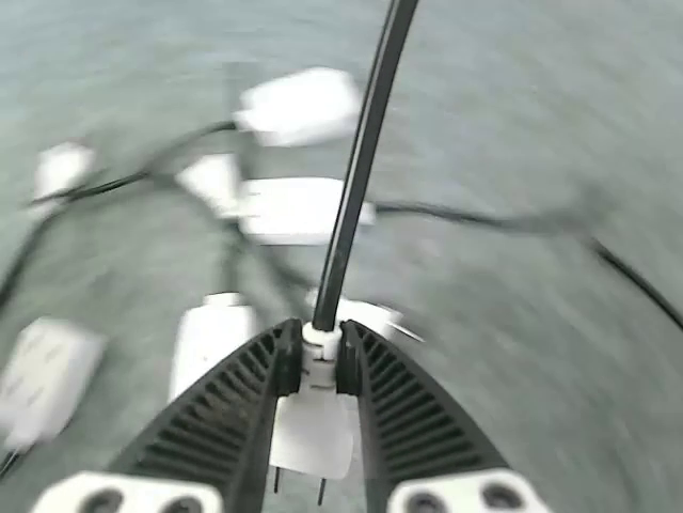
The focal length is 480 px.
How far away does the point at (32, 259) sit from the point where this was shot?

The depth is 26.2 cm.

depth of the point at (422, 89)

Roughly 28.0 cm from the viewpoint.

What depth does the camera see the point at (577, 231) at?

Looks like 24.4 cm.

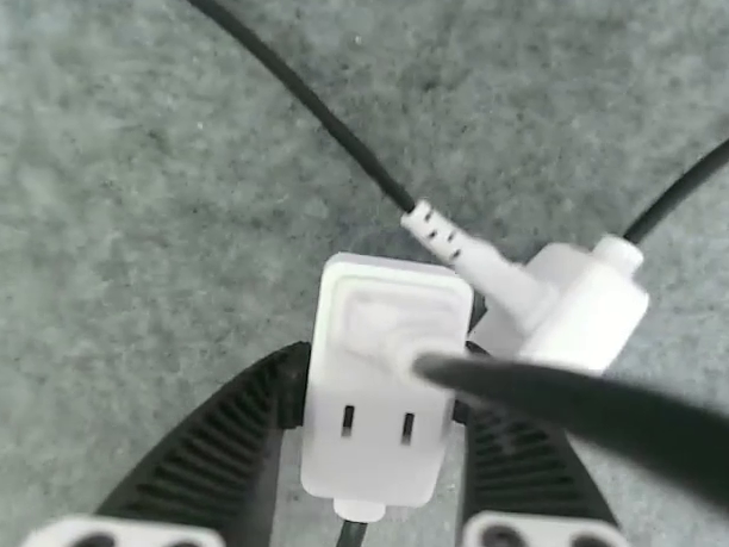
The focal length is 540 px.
How far away does the point at (254, 10) sit from the point where this was shot?

The depth is 12.7 cm.

depth of the point at (99, 143)

Roughly 13.3 cm from the viewpoint.

What depth does the camera see the point at (87, 349) at?

Looks like 14.9 cm.

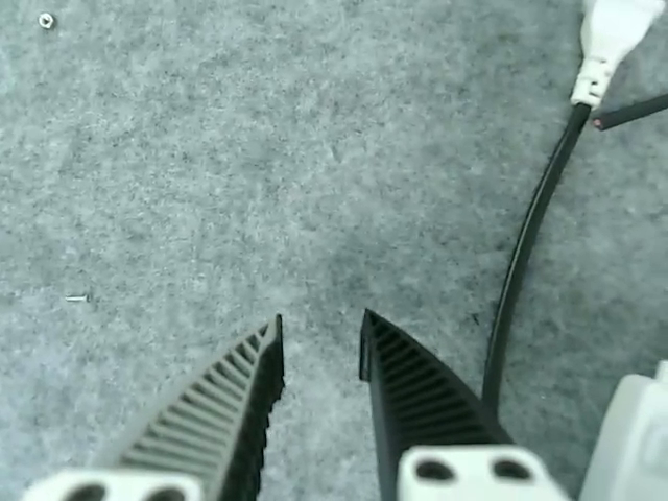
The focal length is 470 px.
How far away does the point at (38, 137) sit from the point where this was shot?

The depth is 18.1 cm.

depth of the point at (201, 378)

Roughly 9.8 cm from the viewpoint.

What depth does the camera see the point at (641, 297) at?

Looks like 16.0 cm.

